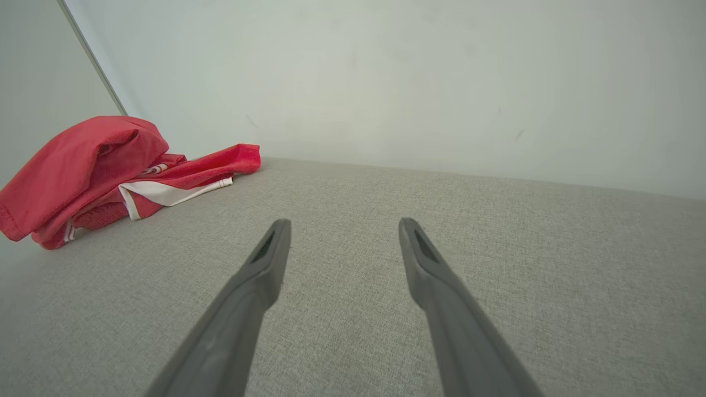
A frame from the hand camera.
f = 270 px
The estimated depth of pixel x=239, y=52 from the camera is 21.9 in.
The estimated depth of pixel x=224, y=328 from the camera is 2.4 in.
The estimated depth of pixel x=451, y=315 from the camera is 2.7 in.
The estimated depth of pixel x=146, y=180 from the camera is 13.2 in.
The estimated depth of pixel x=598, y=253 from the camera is 7.6 in.
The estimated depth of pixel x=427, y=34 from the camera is 15.3 in.
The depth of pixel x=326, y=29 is 17.8 in.
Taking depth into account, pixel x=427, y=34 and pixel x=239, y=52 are 15.2 in apart.
